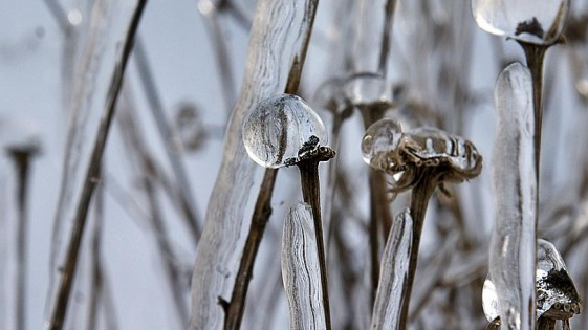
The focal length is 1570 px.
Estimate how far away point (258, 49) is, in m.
0.264
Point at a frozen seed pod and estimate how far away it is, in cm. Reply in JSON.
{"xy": [282, 131], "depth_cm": 22.9}
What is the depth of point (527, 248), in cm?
22.5
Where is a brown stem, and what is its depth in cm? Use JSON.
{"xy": [376, 202], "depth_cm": 30.1}
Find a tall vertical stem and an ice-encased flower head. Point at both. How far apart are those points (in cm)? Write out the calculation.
Tall vertical stem: at (537, 91), depth ≈ 22.8 cm
Ice-encased flower head: at (418, 153), depth ≈ 24.8 cm
Difference in the image plane ≈ 1.8 cm
Depth difference = 24.8 - 22.8 = 2.0 cm
Straight-line distance = sqrt(difference in the image plane^2 + depth difference^2) = sqrt(1.8^2 + 2.0^2) = 2.7 cm
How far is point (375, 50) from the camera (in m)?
0.327
